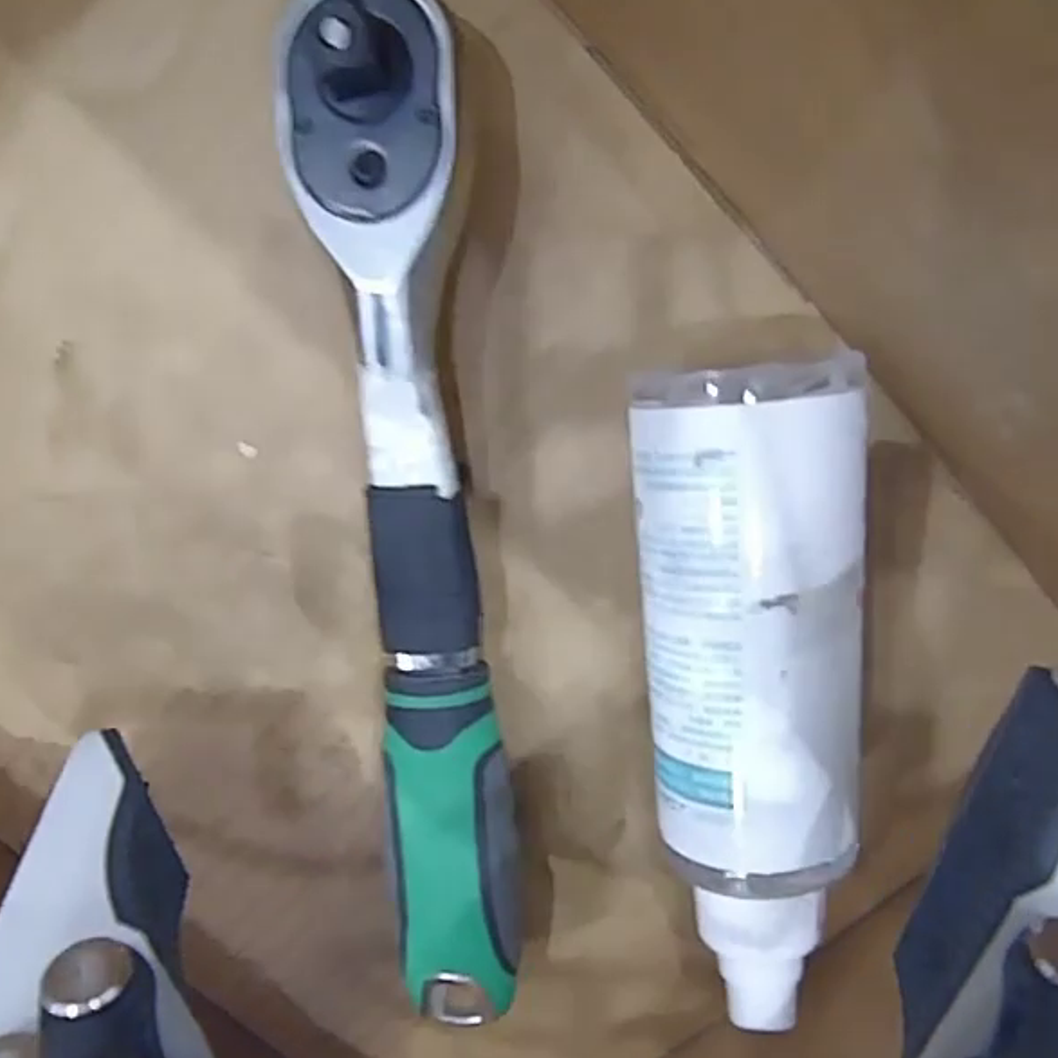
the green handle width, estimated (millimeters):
28
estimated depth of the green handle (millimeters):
192
